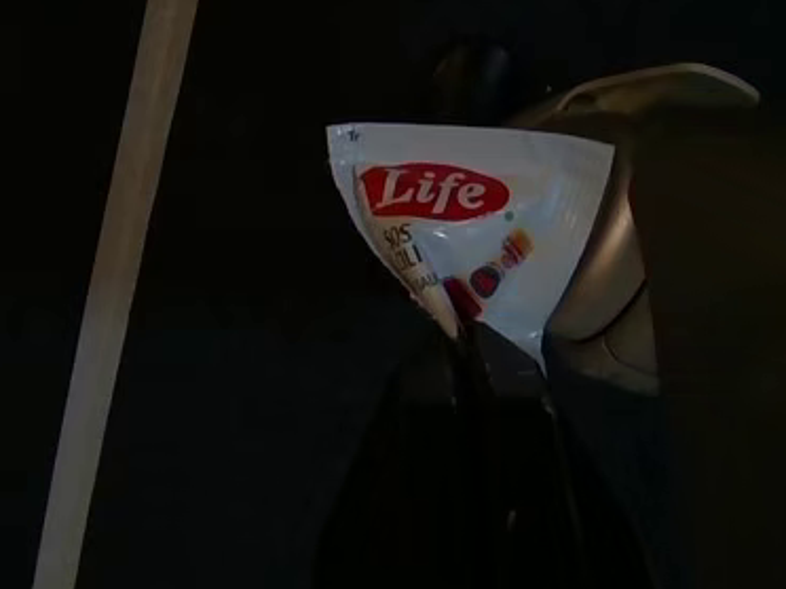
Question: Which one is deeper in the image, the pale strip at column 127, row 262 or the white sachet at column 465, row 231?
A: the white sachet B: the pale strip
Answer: B

